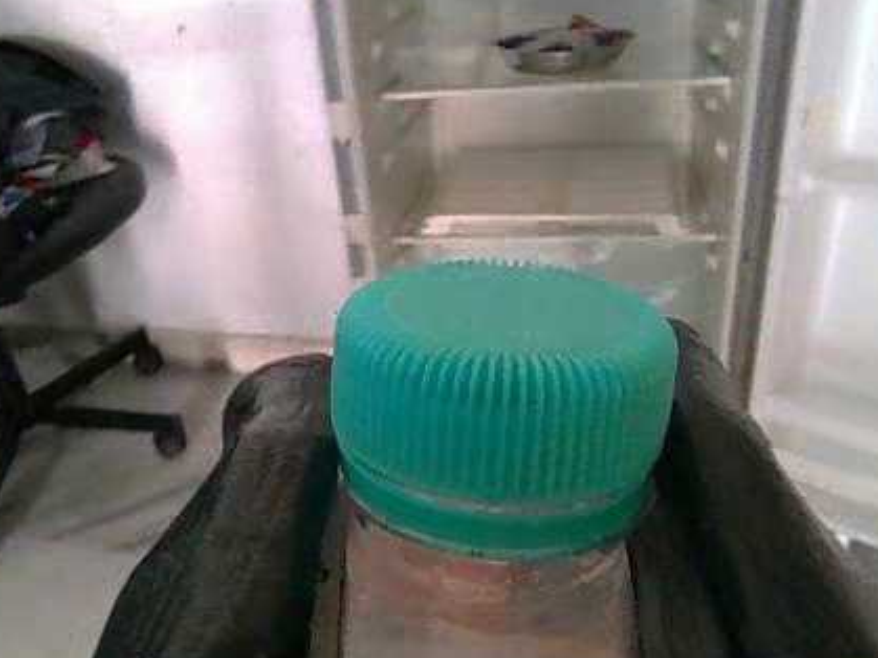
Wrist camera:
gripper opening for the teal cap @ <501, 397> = 0.028 m
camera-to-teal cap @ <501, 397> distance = 0.062 m
